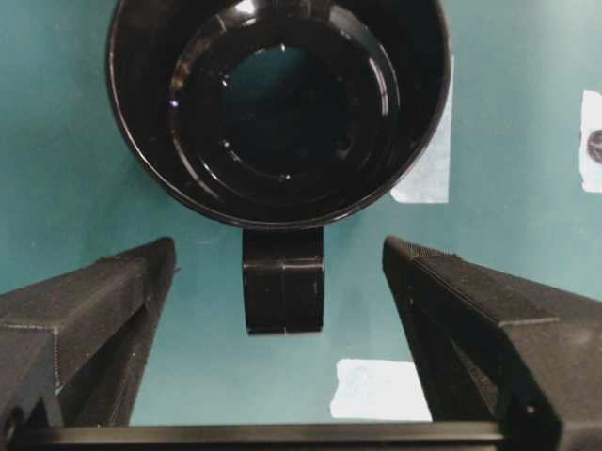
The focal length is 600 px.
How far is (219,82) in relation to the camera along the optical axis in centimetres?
17.3

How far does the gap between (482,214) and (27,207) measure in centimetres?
14.4

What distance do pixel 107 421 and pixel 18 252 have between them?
9.0 cm

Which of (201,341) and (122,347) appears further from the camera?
(201,341)

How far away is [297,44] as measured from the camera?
0.173m

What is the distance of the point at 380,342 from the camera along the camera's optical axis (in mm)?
185

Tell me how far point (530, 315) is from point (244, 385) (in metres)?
0.115

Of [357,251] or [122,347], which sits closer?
[122,347]

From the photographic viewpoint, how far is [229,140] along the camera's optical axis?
176mm

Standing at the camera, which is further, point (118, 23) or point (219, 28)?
point (219, 28)

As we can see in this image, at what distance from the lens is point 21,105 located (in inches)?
7.56

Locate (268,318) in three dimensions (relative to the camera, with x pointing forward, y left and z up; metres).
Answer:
(0.125, 0.004, -0.020)

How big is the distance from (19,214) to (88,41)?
6.0 cm

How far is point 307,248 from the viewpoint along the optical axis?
12.7 cm

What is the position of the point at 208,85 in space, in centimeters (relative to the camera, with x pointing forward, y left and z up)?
(17.1, 2.2, 3.9)

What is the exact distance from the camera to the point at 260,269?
0.125 m

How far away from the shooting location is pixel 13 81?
0.192 m

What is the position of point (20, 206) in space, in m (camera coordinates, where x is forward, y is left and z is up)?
(0.191, 0.085, 0.005)

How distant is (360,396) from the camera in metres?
0.184

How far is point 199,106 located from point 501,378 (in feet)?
0.376

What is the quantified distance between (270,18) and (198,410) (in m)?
0.120
